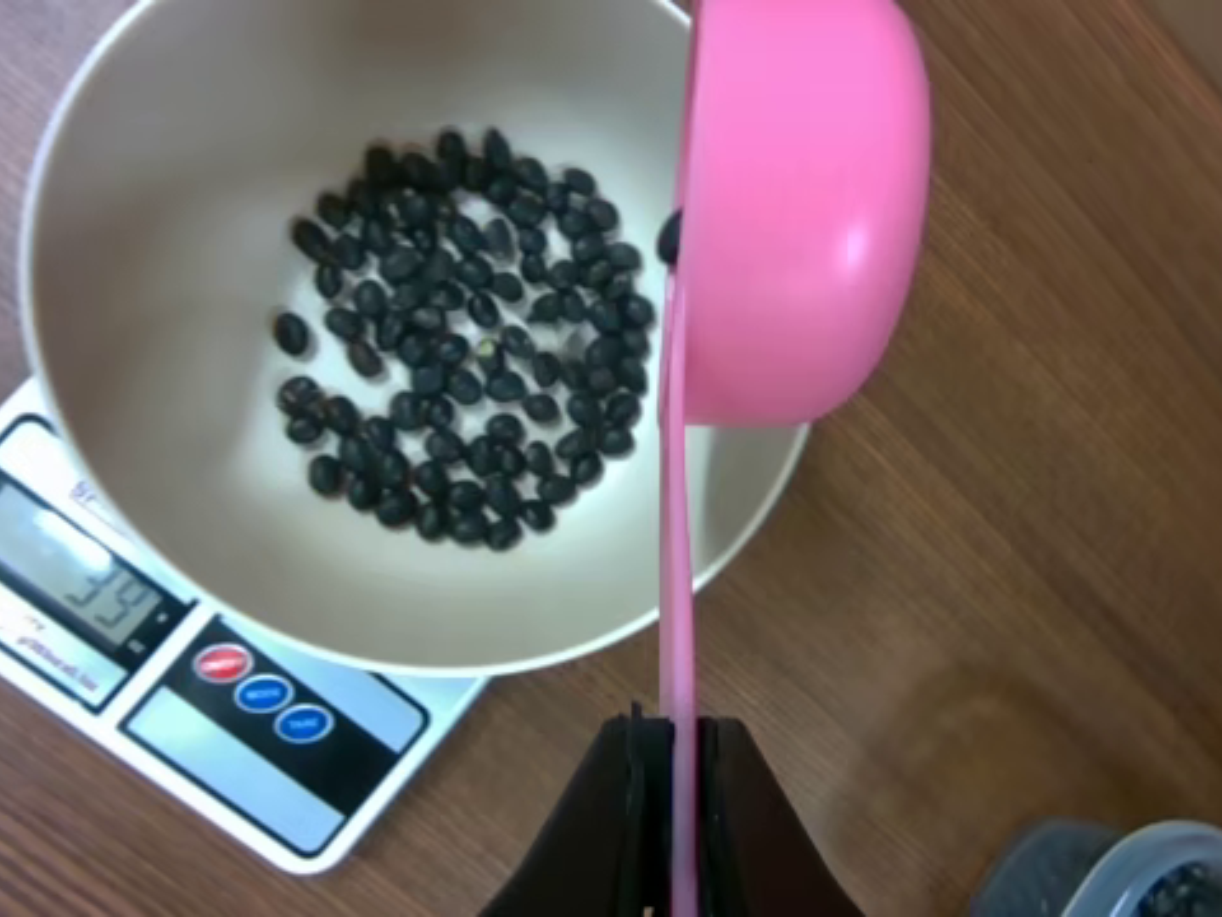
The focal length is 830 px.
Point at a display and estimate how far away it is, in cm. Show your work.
Position in the image: (19, 533)
Edge pixels: (41, 593), (83, 536)
Span in pixels = sqrt((83 - 41)**2 + (593 - 536)**2) = 71 px
True span ~ 1.9 cm
Depth = focal length * true span / span in pixels = 830 * 1.9 / 71 = 22.2 cm
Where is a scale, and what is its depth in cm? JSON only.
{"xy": [281, 737], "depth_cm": 23.8}
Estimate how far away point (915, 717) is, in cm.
31.4
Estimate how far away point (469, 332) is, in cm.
24.1
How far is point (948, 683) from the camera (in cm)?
31.9
